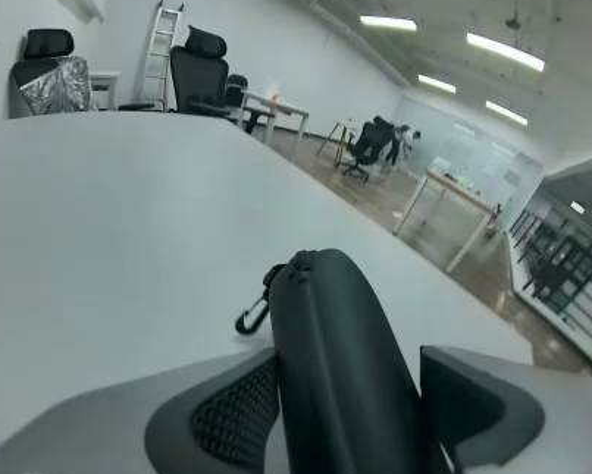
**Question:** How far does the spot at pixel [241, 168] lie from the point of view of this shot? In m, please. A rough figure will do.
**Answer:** 0.43 m

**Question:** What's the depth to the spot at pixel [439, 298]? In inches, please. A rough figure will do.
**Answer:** 9 in

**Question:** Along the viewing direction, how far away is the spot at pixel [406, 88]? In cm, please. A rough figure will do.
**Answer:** 529 cm

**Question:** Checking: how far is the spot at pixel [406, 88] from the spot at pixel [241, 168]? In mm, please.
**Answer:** 7247 mm

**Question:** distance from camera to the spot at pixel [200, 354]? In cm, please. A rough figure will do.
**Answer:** 15 cm

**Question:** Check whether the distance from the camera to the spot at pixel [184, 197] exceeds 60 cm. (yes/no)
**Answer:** no

